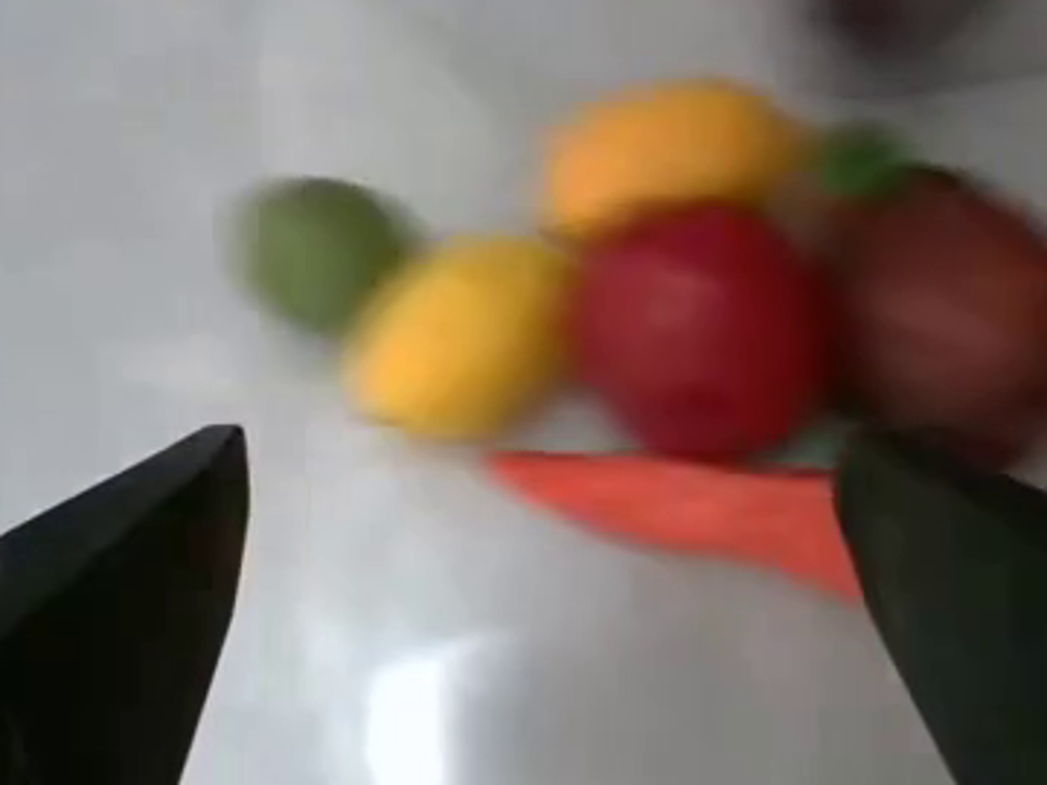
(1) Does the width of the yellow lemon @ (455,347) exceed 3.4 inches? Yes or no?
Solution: No
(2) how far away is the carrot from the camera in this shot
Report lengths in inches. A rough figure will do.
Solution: Approximately 10 inches
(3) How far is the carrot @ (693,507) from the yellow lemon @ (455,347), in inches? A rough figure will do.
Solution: Approximately 3 inches
